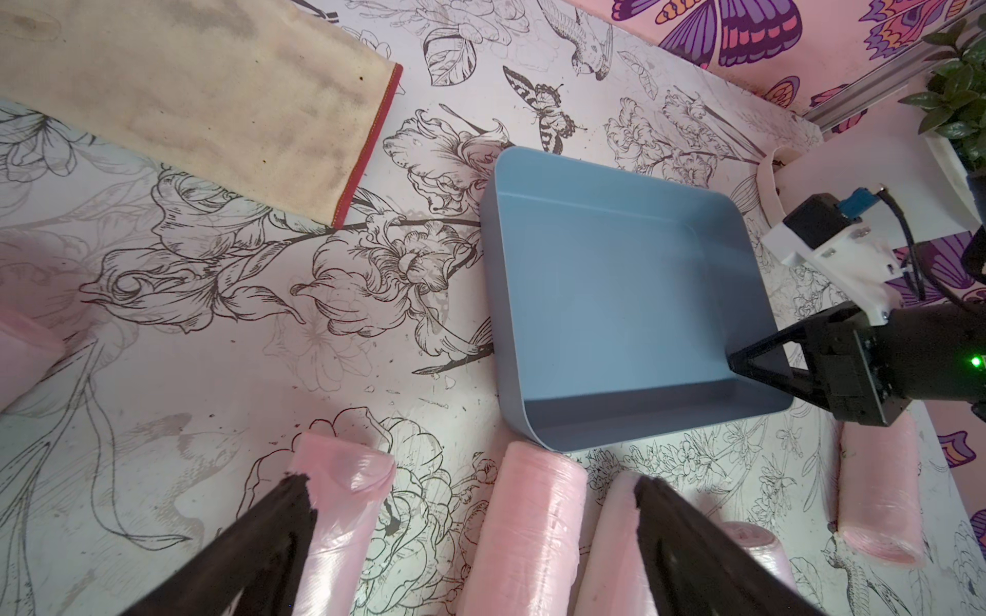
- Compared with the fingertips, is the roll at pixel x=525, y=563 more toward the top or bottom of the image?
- The roll at pixel x=525, y=563 is nearer the bottom of the image than the fingertips.
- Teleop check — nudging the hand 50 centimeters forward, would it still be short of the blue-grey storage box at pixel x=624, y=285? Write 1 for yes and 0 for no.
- 0
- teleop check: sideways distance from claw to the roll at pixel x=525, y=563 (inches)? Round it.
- 1 inch right.
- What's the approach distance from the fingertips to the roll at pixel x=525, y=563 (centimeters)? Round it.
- About 3 centimeters.
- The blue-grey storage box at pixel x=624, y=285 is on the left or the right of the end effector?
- Right.
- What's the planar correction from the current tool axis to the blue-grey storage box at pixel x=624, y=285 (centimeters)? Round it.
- It's 12 centimeters to the right and 3 centimeters down.
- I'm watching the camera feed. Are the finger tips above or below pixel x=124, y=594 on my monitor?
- In the photo, the finger tips are above pixel x=124, y=594.
